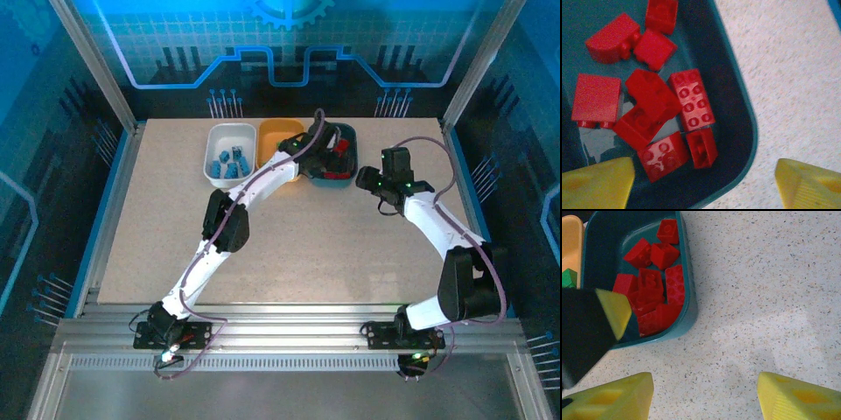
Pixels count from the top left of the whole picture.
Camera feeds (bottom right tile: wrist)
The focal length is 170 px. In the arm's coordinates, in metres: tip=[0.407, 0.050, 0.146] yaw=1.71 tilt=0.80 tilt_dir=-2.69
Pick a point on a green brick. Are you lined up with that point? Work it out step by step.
Green brick: pixel (568, 278)
Going straight down, the gripper lands at: (736, 373)
Gap right in the image ~ -0.286 m
Gap up in the image ~ 0.165 m
Image right, in the arm's axes = (cos(yaw), sin(yaw)) = (cos(1.71), sin(1.71)) = (-0.139, 0.990)
Image up, in the arm's axes = (-sin(yaw), cos(yaw)) = (-0.990, -0.139)
Move = gap right * image right + gap up * image up = -0.286 * (-0.139, 0.990) + 0.165 * (-0.990, -0.139) = (-0.124, -0.306) m
New position = tip + move = (0.407, 0.050) + (-0.124, -0.306) = (0.283, -0.256) m
Distance to move = sqrt((-0.124)**2 + (-0.306)**2) = 0.330 m
Lined up (within 0.02 m)? 0.330 >= 0.02, so no
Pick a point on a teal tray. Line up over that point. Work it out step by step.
Teal tray: pixel (689, 289)
Going straight down, the gripper lands at: (736, 373)
Gap right in the image ~ -0.036 m
Gap up in the image ~ 0.090 m
Image right, in the arm's axes = (cos(yaw), sin(yaw)) = (cos(1.71), sin(1.71)) = (-0.139, 0.990)
Image up, in the arm's axes = (-sin(yaw), cos(yaw)) = (-0.990, -0.139)
Move = gap right * image right + gap up * image up = -0.036 * (-0.139, 0.990) + 0.090 * (-0.990, -0.139) = (-0.084, -0.048) m
New position = tip + move = (0.407, 0.050) + (-0.084, -0.048) = (0.323, 0.002) m
Distance to move = sqrt((-0.084)**2 + (-0.048)**2) = 0.097 m
Lined up to begin with (within 0.02 m)? 0.097 >= 0.02, so no
